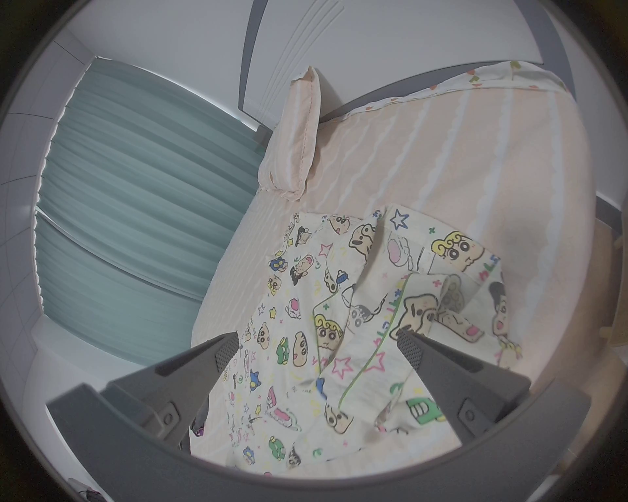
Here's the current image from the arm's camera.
**If I drew a straight line from pixel (182,338) to pixel (342,221), how long would it be, in cm?**
236.7cm

**depth from camera for pixel (382,168)
Report lengths in cm.**
27.1cm

**Give the depth of pixel (263,330) relative to the camera. Report lengths in cm.**
33.7cm

**Depth to pixel (342,221), please. Report lengths in cm.**
27.3cm

